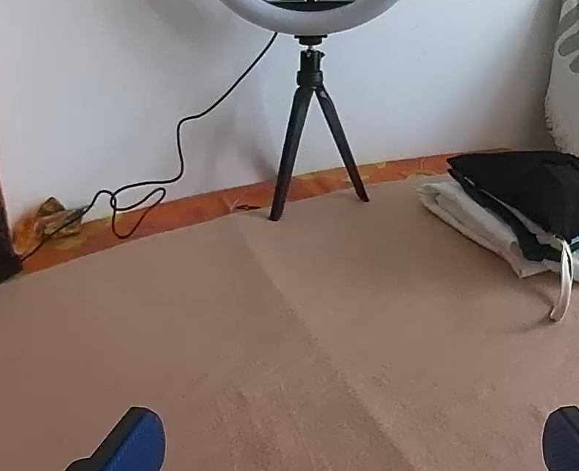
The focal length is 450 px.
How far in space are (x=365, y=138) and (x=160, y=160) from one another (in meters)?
0.314

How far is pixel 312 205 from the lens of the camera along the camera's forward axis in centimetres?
57.7

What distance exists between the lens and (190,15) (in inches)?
20.18

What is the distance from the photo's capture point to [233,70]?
569mm

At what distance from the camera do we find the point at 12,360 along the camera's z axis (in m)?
0.353

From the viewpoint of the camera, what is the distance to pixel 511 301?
0.392 m

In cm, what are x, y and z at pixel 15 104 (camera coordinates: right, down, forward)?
(-33.8, -16.5, 46.8)

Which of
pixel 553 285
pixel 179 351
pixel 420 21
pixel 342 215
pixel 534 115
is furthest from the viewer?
pixel 534 115

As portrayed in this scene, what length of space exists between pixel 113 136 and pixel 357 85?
35.2 cm

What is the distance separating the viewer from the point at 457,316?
37.7 cm

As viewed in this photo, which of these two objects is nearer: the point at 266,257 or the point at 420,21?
the point at 266,257

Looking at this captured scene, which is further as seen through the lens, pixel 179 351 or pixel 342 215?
pixel 342 215

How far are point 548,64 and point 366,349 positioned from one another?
767 mm

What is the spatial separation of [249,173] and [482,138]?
449 mm

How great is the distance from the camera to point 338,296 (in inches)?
16.20

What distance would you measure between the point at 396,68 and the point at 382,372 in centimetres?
50.3

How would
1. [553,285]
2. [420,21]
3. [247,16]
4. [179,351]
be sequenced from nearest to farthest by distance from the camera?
[179,351], [553,285], [247,16], [420,21]

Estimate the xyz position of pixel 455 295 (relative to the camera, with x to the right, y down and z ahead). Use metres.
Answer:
(0.155, 0.055, 0.404)

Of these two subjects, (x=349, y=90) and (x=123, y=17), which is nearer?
(x=123, y=17)

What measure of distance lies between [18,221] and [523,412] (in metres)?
0.601

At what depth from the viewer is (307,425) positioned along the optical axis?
286mm

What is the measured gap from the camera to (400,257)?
0.466 m

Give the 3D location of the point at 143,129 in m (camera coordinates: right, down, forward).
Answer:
(-0.190, -0.138, 0.558)
